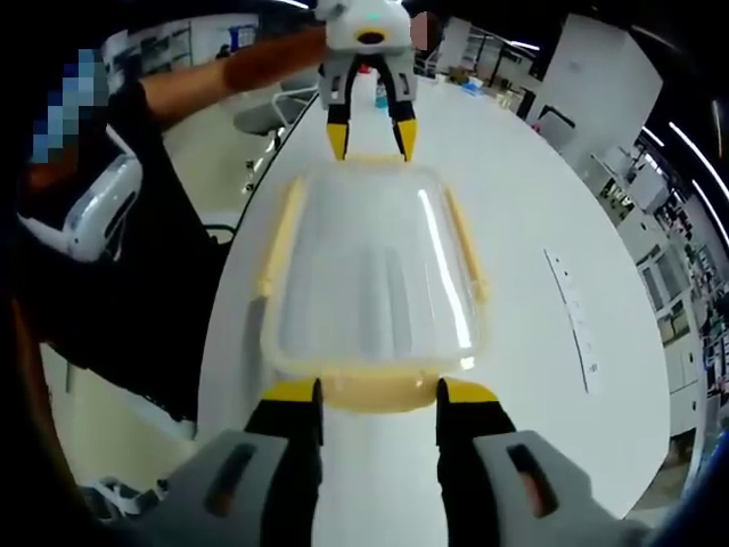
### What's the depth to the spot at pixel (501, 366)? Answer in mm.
271

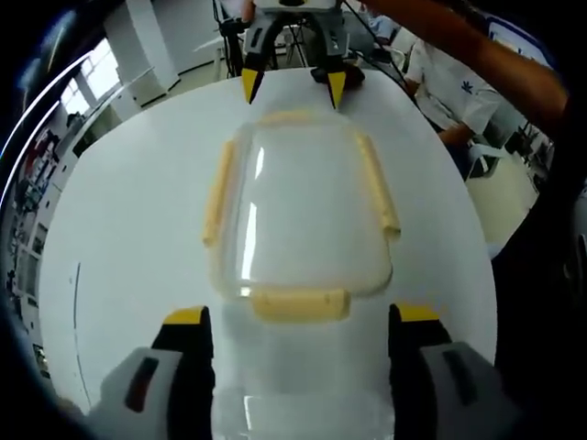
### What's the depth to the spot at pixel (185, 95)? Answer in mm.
338

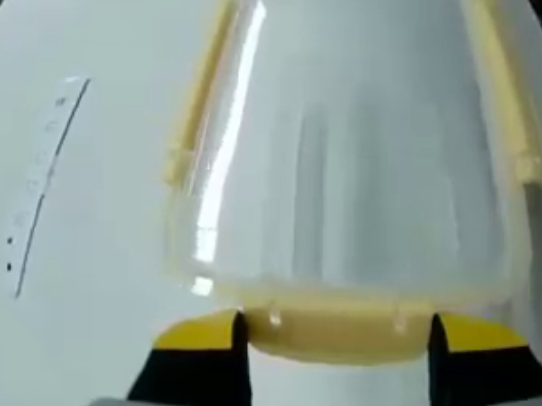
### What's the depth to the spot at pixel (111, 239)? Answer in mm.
346

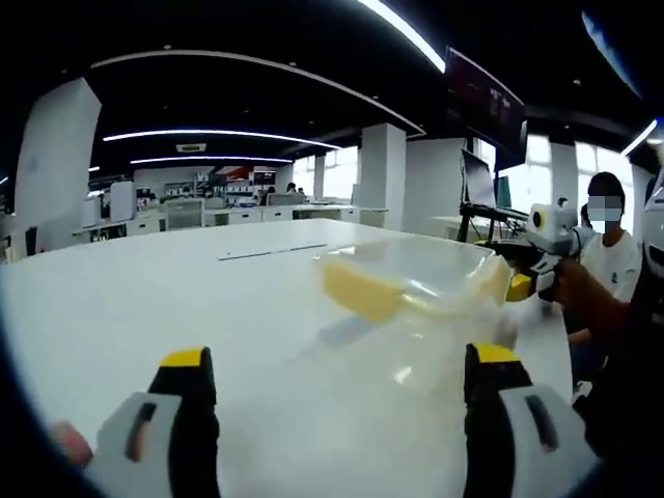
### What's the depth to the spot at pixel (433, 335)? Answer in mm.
196

